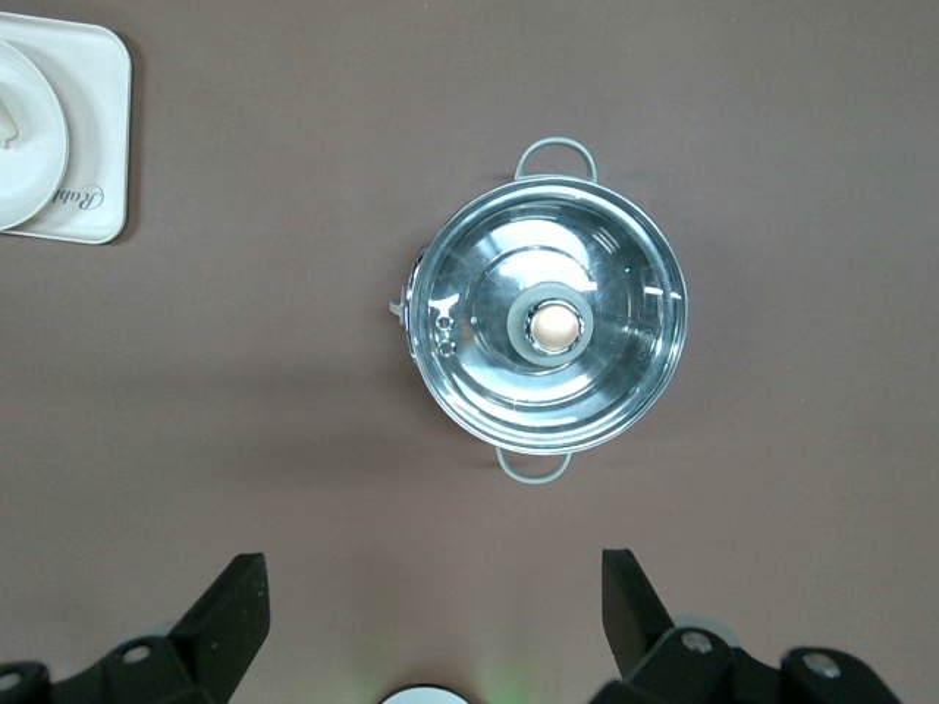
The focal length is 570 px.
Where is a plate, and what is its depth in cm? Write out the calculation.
Location: (34, 160)
Opposite edges: (34, 65), (34, 214)
Span in the image = 214 - 65 = 149 px
Physical span ≈ 15.2 cm
Depth = focal length × physical span / span in the image = 570 × 15.2 / 149 = 58.1 cm
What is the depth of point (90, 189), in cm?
60.1
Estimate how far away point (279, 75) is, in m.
0.588
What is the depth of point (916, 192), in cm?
59.8
